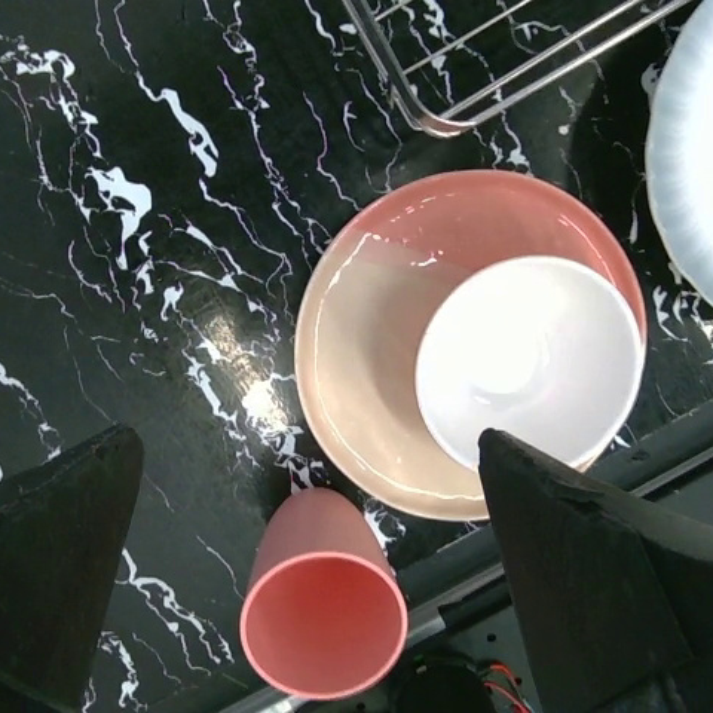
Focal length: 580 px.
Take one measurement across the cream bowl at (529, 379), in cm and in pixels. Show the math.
True size ≈ 11.6 cm
Edges: (416, 367), (643, 357)
Size in the image = √((643 − 416)² + (367 − 357)²) = 227 px
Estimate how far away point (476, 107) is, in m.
0.33
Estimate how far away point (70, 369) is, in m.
0.35
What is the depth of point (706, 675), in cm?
6.6
